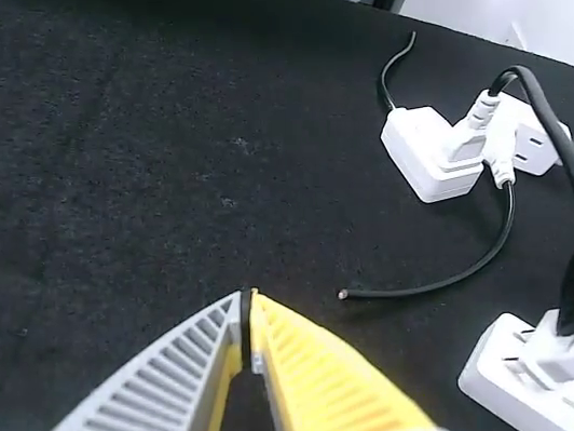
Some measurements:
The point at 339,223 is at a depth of 215 mm.
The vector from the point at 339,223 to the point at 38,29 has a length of 180 mm.
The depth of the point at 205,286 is 177 mm.
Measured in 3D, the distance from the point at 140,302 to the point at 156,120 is 96 mm.
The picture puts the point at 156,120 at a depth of 226 mm.
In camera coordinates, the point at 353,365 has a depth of 105 mm.
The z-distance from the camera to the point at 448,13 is 1664 mm.
